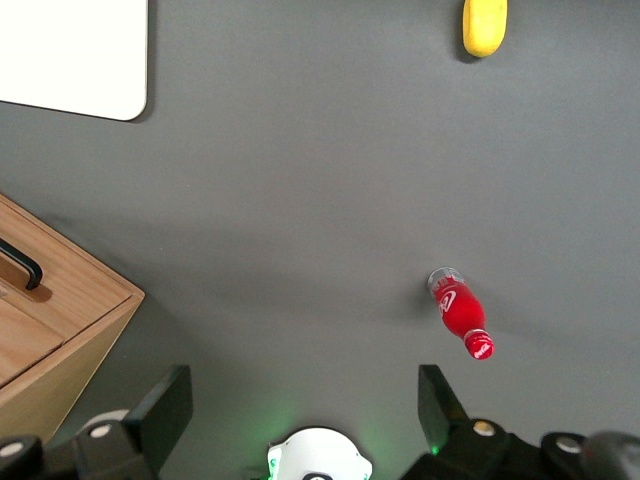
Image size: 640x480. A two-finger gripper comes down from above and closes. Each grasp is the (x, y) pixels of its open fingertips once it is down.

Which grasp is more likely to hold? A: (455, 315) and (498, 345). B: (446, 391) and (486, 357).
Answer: A

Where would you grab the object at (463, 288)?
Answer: [[456, 349], [487, 315]]

